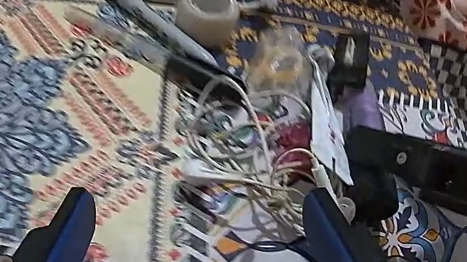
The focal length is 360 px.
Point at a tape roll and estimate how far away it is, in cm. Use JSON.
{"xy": [208, 12], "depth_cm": 21.9}
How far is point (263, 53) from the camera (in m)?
0.216
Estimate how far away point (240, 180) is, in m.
0.170
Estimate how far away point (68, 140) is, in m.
0.166
